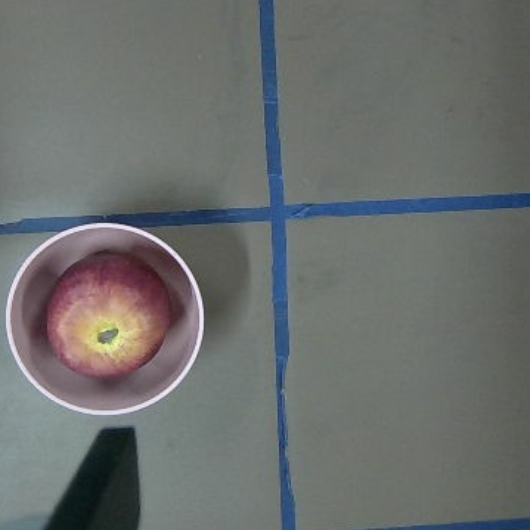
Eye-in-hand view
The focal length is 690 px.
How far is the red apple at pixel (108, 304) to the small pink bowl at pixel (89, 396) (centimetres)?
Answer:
7 cm
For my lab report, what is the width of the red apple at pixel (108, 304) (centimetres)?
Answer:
7 cm
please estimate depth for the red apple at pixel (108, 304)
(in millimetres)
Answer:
412 mm
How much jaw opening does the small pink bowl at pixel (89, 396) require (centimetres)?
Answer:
12 cm
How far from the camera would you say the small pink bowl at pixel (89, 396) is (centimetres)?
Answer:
43 cm
